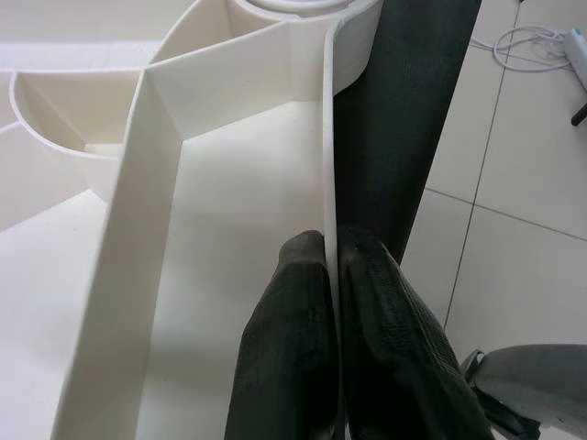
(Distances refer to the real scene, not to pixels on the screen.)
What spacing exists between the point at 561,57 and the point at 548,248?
62.2 cm

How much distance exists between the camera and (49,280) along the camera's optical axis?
0.148 meters

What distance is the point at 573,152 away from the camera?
950 millimetres

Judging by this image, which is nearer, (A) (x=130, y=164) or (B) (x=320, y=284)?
(B) (x=320, y=284)

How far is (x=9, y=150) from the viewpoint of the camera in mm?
141

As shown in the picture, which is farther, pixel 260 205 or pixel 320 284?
pixel 260 205

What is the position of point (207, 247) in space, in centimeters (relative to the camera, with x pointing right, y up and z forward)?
(-3.5, -1.2, 14.3)

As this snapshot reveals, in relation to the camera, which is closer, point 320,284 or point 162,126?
point 320,284

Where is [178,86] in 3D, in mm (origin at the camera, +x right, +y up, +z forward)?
(-48, 52, 149)

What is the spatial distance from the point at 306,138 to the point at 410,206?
53 mm

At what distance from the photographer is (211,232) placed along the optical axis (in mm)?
147

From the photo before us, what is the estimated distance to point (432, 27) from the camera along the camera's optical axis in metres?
0.186

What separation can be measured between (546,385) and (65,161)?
0.431 meters

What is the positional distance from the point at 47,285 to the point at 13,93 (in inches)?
2.93

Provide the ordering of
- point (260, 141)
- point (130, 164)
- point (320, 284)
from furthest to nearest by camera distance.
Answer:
point (260, 141) → point (130, 164) → point (320, 284)

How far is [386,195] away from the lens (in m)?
0.144

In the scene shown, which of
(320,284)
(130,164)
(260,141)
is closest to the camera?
(320,284)

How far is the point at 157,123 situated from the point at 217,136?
29 millimetres

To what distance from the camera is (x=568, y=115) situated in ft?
3.286

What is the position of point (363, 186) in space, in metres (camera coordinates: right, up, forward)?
(0.025, 0.012, 0.147)

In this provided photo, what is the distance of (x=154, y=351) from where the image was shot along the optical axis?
0.126 metres

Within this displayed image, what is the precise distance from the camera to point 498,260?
0.852 meters
